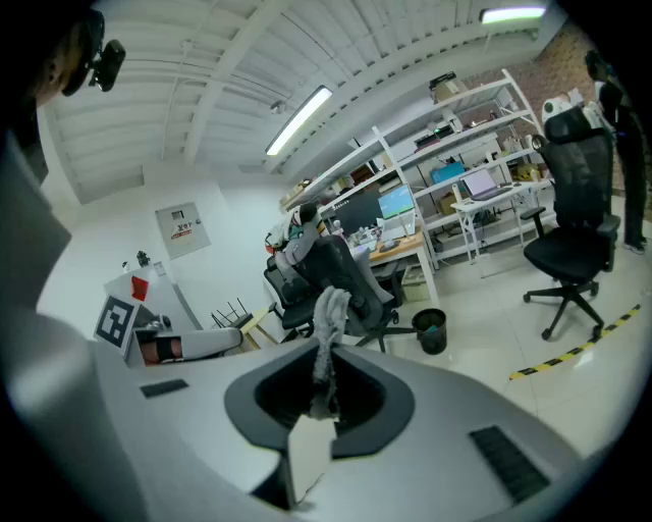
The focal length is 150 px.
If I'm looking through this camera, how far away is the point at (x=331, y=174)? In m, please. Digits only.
2.326

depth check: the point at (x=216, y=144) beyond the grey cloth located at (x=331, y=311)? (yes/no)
yes

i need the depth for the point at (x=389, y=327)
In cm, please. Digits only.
123.7

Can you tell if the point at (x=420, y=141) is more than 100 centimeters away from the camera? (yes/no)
yes

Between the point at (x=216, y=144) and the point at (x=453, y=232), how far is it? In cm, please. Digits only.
409.2

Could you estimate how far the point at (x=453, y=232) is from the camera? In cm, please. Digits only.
220.2

